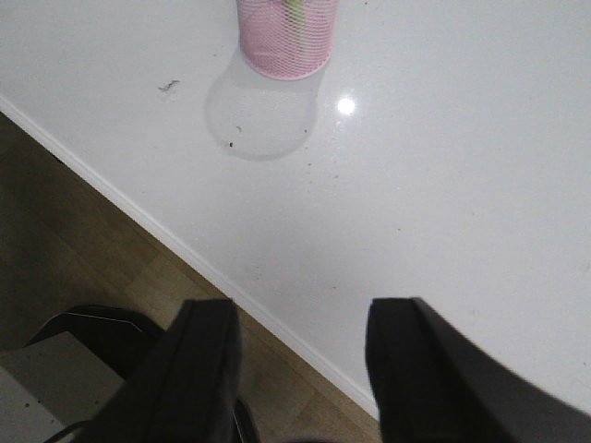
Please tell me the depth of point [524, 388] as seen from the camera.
3.0 inches
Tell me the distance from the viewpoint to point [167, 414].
3.0 inches
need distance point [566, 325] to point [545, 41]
9.9 inches
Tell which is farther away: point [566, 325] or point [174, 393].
Point [566, 325]
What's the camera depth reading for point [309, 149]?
14.5 inches
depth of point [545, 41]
16.3 inches
